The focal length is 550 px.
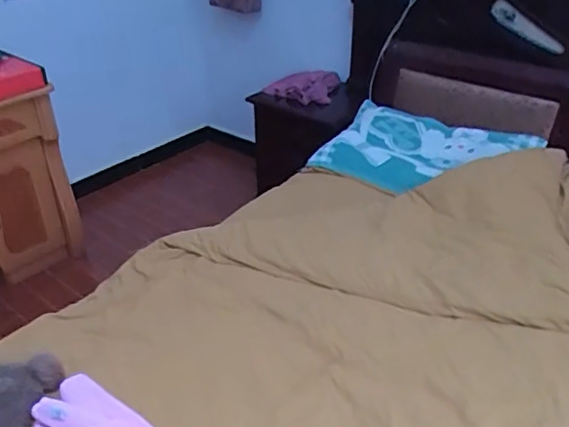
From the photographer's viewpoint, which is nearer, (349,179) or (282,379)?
(282,379)

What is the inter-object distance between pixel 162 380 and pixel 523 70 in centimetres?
146.5

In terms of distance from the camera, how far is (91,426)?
0.989m

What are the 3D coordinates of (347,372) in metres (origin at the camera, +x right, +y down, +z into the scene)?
(0.130, 0.325, 1.131)

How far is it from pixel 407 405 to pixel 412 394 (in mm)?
30

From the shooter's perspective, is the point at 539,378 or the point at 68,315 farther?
the point at 68,315

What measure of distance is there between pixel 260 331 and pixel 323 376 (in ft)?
0.682

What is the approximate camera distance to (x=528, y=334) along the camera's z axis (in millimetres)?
1184

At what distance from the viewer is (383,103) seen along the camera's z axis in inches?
77.37

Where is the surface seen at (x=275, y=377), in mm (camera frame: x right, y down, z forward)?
(-18, 348, 1174)

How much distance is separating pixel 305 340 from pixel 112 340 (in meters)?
0.445

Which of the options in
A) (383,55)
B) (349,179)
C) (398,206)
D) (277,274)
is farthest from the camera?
(383,55)

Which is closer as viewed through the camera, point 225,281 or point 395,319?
point 395,319

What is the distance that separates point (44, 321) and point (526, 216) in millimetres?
1204

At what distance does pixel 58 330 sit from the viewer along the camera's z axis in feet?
4.154

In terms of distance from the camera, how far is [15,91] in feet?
5.674

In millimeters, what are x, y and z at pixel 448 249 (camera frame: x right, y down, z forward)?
(412, 92, 1388)

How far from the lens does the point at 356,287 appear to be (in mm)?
1342

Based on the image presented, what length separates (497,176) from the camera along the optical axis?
61.03 inches

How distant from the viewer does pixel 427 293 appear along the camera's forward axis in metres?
1.298

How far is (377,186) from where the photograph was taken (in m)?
1.685

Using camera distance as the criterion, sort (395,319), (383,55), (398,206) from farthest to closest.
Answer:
(383,55), (398,206), (395,319)

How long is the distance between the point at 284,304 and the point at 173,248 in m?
0.335
